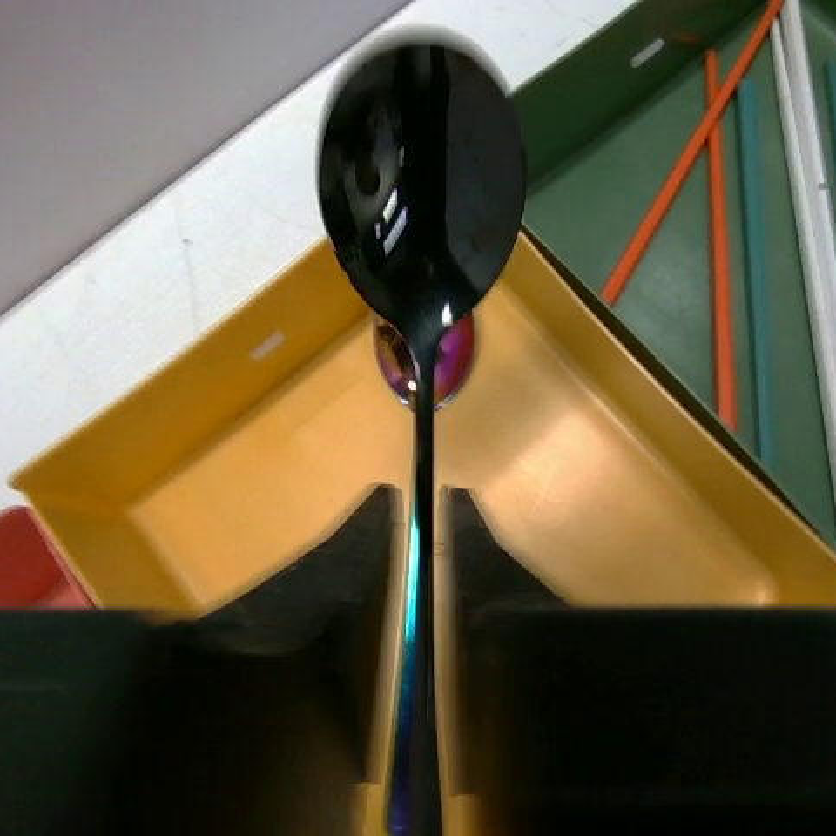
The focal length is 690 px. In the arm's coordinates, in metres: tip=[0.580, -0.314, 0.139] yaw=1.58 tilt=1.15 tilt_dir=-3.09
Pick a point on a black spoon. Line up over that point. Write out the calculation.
Black spoon: pixel (420, 155)
Where the gripper would land: (461, 548)
Gap right in the image ≈ 0.004 m
Gap up in the image ≈ 0.066 m
Image right, in the arm's axes = (cos(yaw), sin(yaw)) = (cos(1.58), sin(1.58)) = (-0.009, 1.000)
Image up, in the arm's axes = (-sin(yaw), cos(yaw)) = (-1.000, -0.009)
Move = gap right × image right + gap up × image up = 0.004 × (-0.009, 1.000) + 0.066 × (-1.000, -0.009) = (-0.066, 0.003) m
New position = tip + move = (0.580, -0.314) + (-0.066, 0.003) = (0.514, -0.311) m
Distance to move = √((-0.066)² + 0.003²) = 0.066 m
Lined up before the move (within 0.02 m)? 0.066 ≥ 0.02, so no
